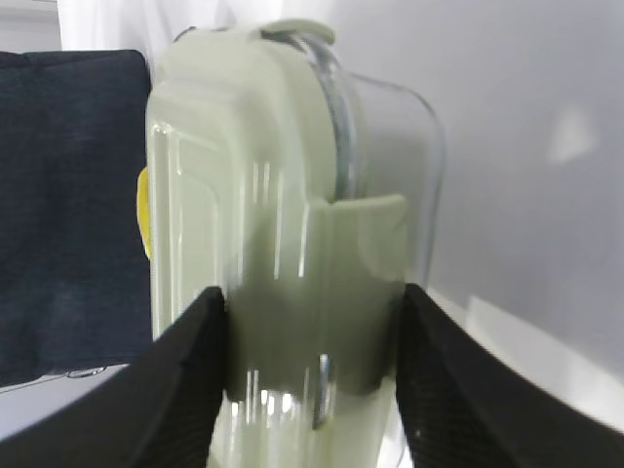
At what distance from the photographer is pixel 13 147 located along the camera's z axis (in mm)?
300

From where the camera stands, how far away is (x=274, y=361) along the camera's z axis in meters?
0.102

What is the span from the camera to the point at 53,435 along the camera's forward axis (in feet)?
0.206

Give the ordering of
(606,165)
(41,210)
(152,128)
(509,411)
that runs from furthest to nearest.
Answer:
(41,210) > (152,128) > (606,165) > (509,411)

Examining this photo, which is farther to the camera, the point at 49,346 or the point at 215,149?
the point at 49,346

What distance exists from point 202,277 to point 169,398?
58 millimetres

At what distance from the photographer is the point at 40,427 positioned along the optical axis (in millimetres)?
65

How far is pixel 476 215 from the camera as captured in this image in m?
0.124

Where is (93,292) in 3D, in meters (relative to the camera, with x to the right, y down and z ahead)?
(-0.149, 0.052, 0.325)

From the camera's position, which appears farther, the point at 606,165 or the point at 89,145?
the point at 89,145

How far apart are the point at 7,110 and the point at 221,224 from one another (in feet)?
0.872

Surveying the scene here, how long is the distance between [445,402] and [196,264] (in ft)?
0.251

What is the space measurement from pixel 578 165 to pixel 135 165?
0.992ft

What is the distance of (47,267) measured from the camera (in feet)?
1.008

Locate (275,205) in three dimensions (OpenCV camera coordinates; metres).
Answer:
(-0.008, -0.002, 0.097)

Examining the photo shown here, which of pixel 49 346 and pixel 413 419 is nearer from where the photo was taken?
pixel 413 419

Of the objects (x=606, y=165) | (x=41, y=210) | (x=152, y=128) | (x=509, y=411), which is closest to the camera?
(x=509, y=411)

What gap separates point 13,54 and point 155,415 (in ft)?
1.142

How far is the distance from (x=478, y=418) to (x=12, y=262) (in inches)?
12.09

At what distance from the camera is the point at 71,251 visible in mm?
314

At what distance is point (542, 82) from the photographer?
10.5cm

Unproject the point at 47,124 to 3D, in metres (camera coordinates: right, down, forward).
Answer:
(-0.174, -0.060, 0.314)

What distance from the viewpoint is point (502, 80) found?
0.113m
